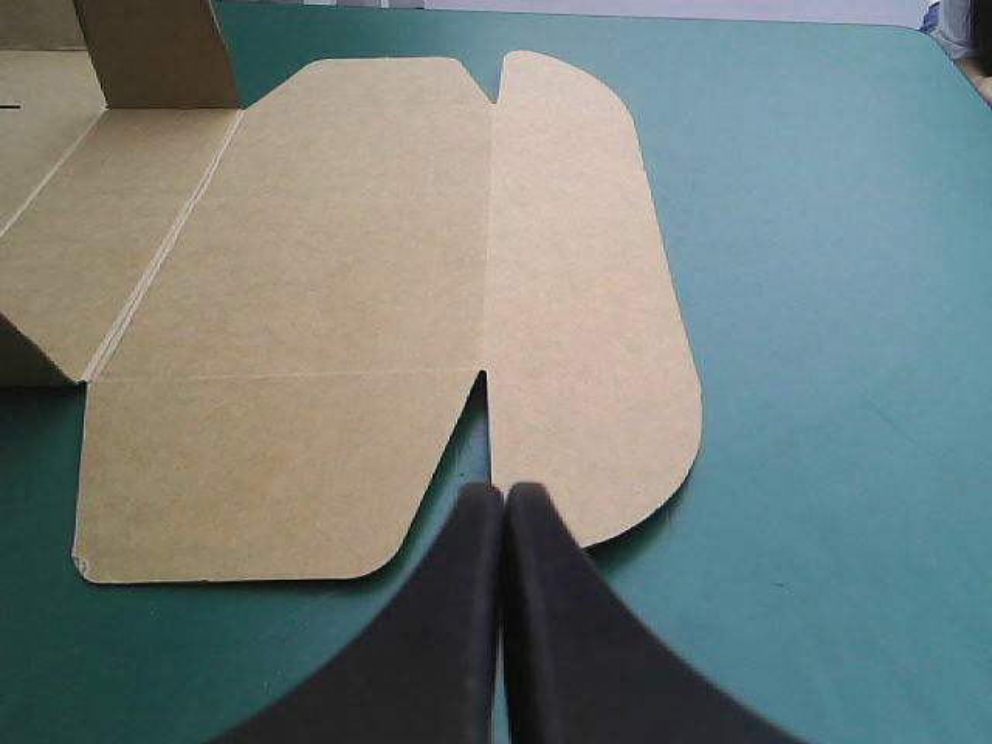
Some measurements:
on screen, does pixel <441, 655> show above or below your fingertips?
Below
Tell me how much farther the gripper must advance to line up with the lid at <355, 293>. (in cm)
About 27.7 cm
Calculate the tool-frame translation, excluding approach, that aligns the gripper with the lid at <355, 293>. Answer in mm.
Left by 74 mm, then down by 47 mm
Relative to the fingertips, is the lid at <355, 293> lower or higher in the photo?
Higher
